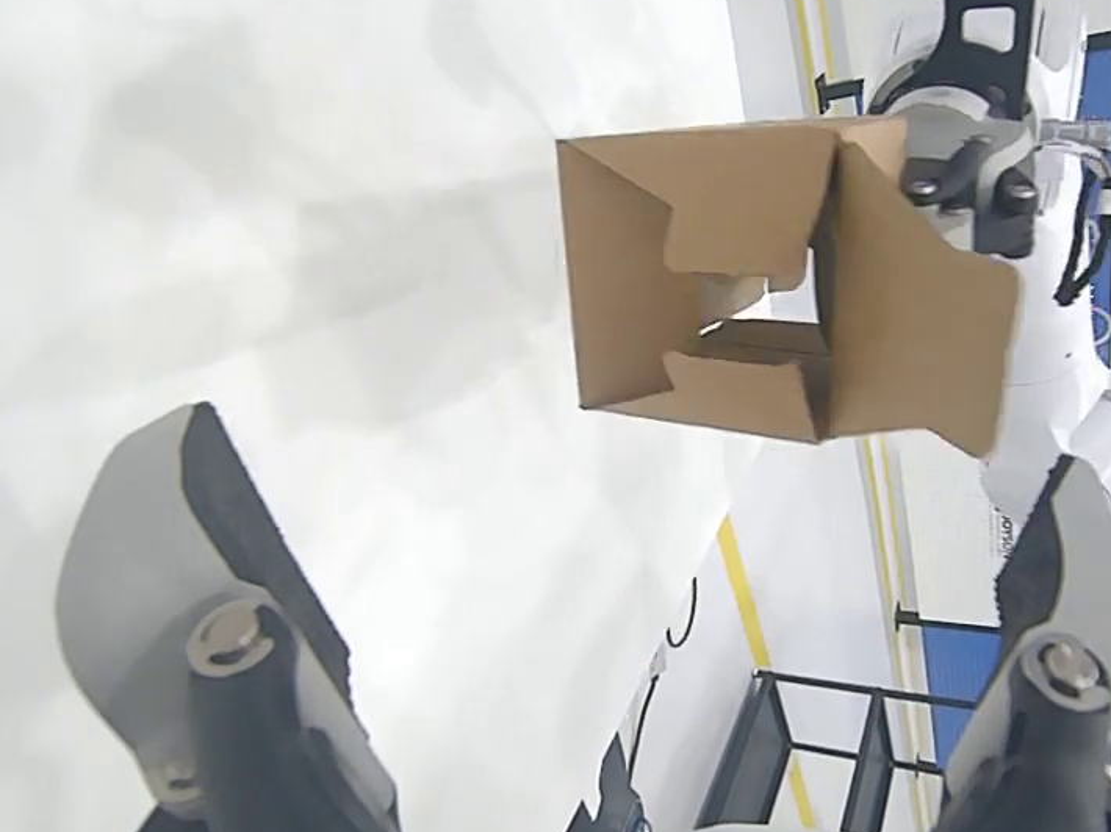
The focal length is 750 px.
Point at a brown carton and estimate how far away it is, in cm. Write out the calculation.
Position in the image: (683, 222)
Opposite edges: (783, 124), (798, 438)
Size in the image = √((798 − 783)² + (438 − 124)²) = 314 px
True size ≈ 7.9 cm
Depth = focal length × true size ÷ size in the image = 750 × 7.9 ÷ 314 = 18.9 cm
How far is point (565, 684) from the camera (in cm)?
44.8
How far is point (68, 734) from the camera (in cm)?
20.5
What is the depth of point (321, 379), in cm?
28.4
